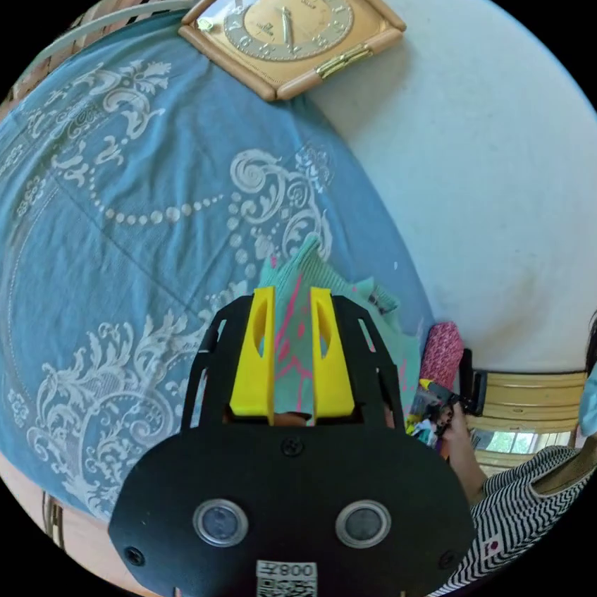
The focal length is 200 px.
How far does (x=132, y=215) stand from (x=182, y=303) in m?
0.151

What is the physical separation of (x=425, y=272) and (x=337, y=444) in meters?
1.059

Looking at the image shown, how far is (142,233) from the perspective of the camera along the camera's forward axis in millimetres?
215

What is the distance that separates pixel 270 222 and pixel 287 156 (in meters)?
0.182

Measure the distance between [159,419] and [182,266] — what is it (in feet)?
0.785

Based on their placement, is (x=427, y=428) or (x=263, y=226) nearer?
(x=263, y=226)

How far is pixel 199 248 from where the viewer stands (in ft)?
0.893

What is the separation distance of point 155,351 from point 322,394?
26.6cm

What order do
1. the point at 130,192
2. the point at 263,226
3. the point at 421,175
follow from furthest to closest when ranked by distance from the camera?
the point at 421,175, the point at 263,226, the point at 130,192

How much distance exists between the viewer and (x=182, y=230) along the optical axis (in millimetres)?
255

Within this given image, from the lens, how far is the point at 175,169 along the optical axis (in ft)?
0.774

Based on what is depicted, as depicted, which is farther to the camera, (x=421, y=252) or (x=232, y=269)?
(x=421, y=252)

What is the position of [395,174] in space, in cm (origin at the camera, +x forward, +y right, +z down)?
(56.0, 34.2, -42.8)

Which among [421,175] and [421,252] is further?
[421,252]

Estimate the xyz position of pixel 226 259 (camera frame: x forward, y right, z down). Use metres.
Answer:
(0.302, -0.116, -0.063)

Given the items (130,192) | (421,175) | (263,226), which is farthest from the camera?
(421,175)

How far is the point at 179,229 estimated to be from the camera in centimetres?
25.0

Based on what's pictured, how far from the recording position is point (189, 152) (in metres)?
0.247

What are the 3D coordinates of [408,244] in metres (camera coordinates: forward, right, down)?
(0.791, 0.495, -0.238)

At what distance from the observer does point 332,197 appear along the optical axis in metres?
0.469

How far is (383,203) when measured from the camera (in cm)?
66.6

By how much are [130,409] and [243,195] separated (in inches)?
15.61

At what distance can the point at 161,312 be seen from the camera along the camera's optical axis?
0.236 m
